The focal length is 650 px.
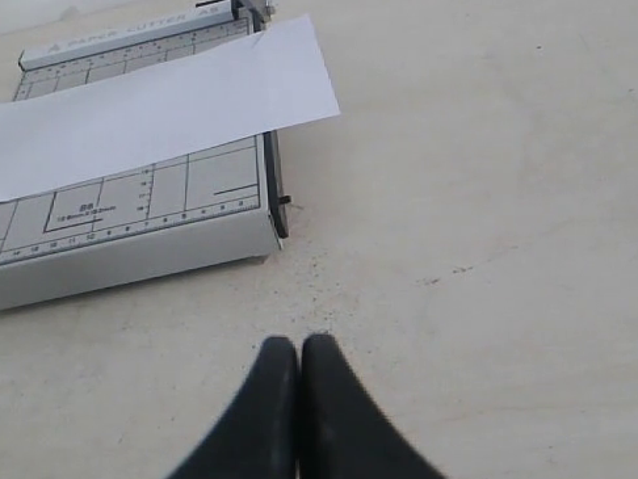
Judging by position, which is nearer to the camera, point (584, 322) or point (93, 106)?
point (584, 322)

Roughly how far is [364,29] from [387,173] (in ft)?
0.541

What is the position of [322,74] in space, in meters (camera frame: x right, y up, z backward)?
(0.002, 0.101, -0.389)

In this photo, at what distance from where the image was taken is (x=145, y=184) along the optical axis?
13.94 inches

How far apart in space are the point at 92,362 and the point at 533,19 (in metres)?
0.363

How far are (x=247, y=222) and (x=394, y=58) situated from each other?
0.197 m

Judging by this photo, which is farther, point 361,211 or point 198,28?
point 198,28

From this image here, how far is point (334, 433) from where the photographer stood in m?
0.084

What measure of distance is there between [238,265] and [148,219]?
5.4 centimetres

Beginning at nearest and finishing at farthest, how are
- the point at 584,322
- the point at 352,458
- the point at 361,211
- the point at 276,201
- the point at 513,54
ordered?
the point at 352,458, the point at 584,322, the point at 276,201, the point at 361,211, the point at 513,54

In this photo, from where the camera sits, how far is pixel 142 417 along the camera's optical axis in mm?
300

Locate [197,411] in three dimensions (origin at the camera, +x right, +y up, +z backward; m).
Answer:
(-0.055, -0.078, -0.297)

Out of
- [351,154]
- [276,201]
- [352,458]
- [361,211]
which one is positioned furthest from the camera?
[351,154]

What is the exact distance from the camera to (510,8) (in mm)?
467

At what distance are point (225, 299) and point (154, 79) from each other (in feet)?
0.575

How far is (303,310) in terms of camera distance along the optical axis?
1.060ft

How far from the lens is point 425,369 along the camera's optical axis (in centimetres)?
28.8

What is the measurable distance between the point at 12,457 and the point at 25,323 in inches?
3.10

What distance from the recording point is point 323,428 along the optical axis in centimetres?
8.6

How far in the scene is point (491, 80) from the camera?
0.416m

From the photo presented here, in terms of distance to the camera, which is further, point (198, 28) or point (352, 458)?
point (198, 28)

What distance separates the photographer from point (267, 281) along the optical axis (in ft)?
1.115

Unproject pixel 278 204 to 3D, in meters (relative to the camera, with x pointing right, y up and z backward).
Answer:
(-0.021, 0.018, -0.335)
